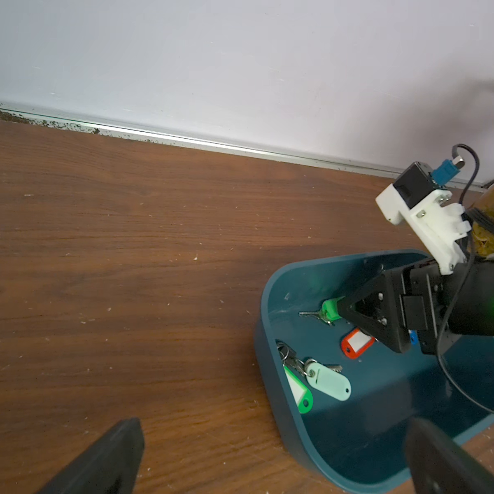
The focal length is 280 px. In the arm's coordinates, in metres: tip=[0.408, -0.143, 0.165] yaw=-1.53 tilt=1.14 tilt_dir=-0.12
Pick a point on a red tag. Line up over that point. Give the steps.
Red tag: at (357, 342)
Going straight down, the gripper lands at: (202, 459)
Error right in the image ≈ 0.148 m
Error up in the image ≈ 0.101 m
Image right, in the arm's axes = (cos(yaw), sin(yaw)) = (cos(-1.53), sin(-1.53)) = (0.041, -0.999)
Image up, in the arm's axes = (-sin(yaw), cos(yaw)) = (0.999, 0.041)
Move = error right × image right + error up × image up = 0.148 × (0.041, -0.999) + 0.101 × (0.999, 0.041) = (0.107, -0.144) m
New position = tip + move = (0.408, -0.143) + (0.107, -0.144) = (0.515, -0.287) m
Distance to move = √(0.107² + (-0.144)²) = 0.179 m
Already lined up (within 0.02 m)? 0.179 ≥ 0.02, so no
